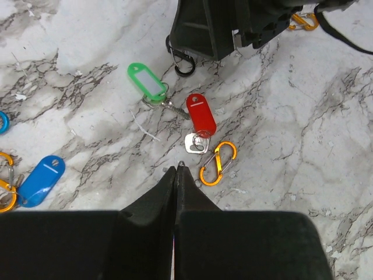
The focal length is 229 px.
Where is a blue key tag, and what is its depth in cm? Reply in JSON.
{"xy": [42, 181], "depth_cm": 19.9}
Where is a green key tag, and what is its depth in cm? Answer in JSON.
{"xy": [147, 81], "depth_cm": 22.9}
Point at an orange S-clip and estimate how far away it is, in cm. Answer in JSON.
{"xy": [218, 164], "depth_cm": 23.3}
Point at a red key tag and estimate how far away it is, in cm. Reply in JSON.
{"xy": [201, 112], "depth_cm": 23.7}
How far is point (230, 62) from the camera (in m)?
0.259
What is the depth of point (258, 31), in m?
0.152
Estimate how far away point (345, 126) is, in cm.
27.7
